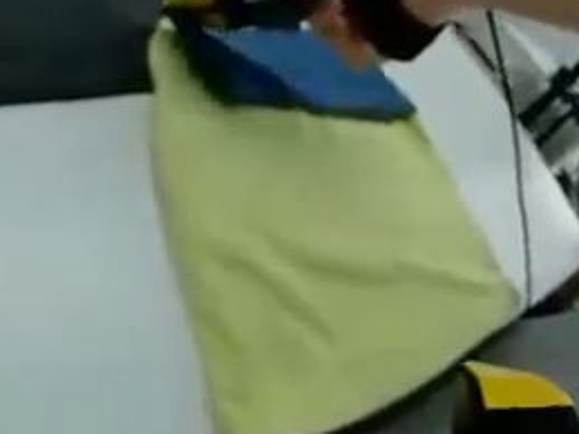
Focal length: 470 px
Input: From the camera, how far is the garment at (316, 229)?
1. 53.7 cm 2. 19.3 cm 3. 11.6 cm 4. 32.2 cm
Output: 4. 32.2 cm
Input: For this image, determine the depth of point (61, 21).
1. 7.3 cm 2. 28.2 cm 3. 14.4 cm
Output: 2. 28.2 cm
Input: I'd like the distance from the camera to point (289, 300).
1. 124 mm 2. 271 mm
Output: 2. 271 mm
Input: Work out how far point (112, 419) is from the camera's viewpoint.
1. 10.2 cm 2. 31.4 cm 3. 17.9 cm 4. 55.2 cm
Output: 3. 17.9 cm
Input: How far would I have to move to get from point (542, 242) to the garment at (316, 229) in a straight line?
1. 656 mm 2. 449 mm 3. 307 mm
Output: 2. 449 mm
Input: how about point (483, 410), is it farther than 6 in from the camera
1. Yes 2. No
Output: 2. No
